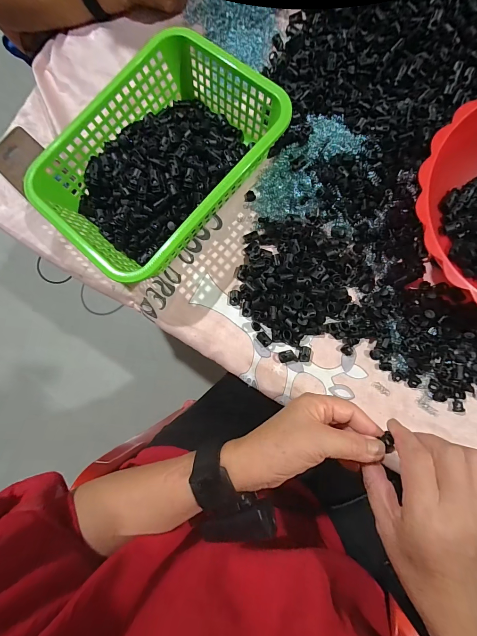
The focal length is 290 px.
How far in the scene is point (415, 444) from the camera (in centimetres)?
23.6

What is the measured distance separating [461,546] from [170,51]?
0.601m

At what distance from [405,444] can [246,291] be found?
23.4cm

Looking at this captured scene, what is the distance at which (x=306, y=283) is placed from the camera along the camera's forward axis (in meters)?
0.362

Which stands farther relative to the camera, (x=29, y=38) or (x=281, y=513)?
(x=29, y=38)

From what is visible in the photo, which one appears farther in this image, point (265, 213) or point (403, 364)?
point (265, 213)

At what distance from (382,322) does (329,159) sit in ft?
0.720

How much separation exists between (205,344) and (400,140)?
0.356 meters

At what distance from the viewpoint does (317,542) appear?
358mm

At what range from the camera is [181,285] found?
40.6 centimetres

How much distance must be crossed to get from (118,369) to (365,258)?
0.770 m

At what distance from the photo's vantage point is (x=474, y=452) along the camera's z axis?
22.4cm

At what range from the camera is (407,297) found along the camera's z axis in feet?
1.202

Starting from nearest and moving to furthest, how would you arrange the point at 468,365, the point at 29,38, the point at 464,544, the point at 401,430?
the point at 464,544 < the point at 401,430 < the point at 468,365 < the point at 29,38

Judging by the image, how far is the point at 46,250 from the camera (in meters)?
0.430

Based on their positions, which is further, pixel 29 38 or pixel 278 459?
pixel 29 38

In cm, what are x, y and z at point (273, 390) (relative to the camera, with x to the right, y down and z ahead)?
(4.4, 9.1, 36.9)

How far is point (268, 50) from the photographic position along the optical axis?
0.445m

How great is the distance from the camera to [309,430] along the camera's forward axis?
25.5 centimetres

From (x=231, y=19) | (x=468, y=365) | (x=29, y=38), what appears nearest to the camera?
(x=468, y=365)

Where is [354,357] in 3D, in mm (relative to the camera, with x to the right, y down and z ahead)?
(144, 49, 364)

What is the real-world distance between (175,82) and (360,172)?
298 mm

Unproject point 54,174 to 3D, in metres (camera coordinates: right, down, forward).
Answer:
(-0.243, -0.190, 0.388)
